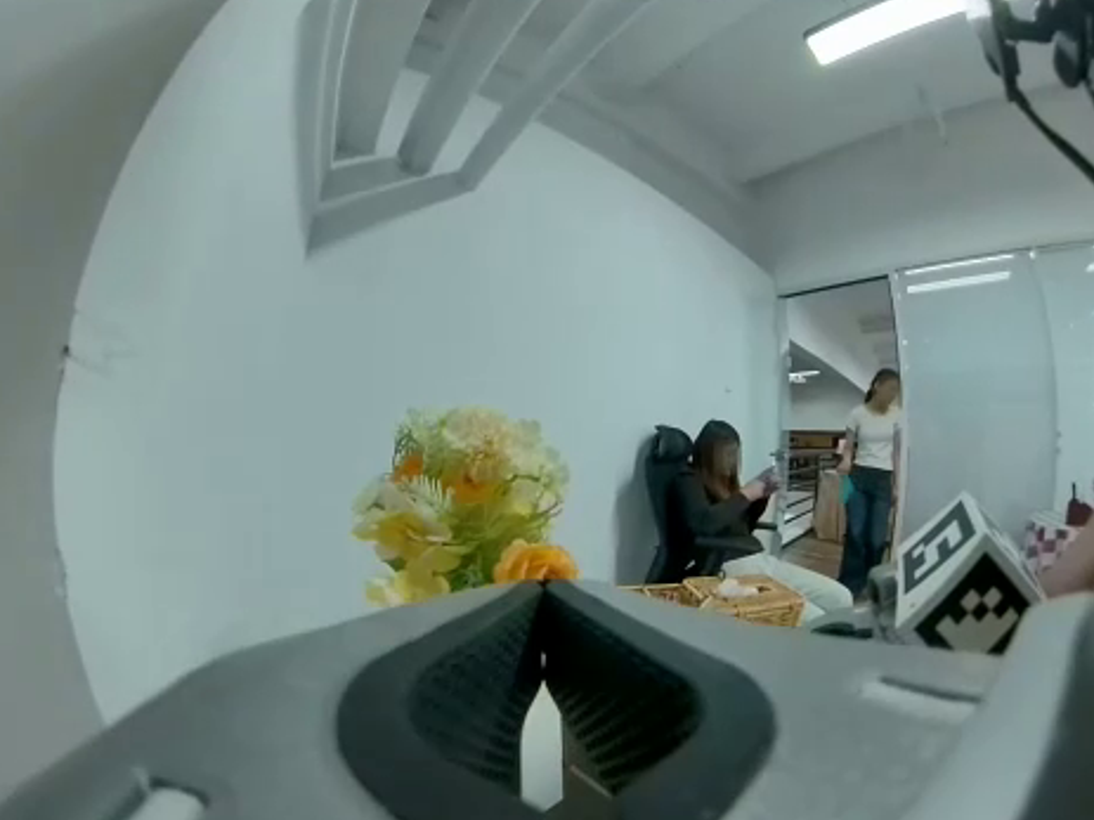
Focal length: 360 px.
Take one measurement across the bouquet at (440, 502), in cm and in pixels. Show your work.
Actual size: about 13.7 cm
Edge pixels: (357, 516), (565, 483)
Size in pixels = sqrt((565 - 357)^2 + (516 - 483)^2) = 211 px
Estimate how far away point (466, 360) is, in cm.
121.9
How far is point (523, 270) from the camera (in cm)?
135.5
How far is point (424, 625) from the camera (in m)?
0.08
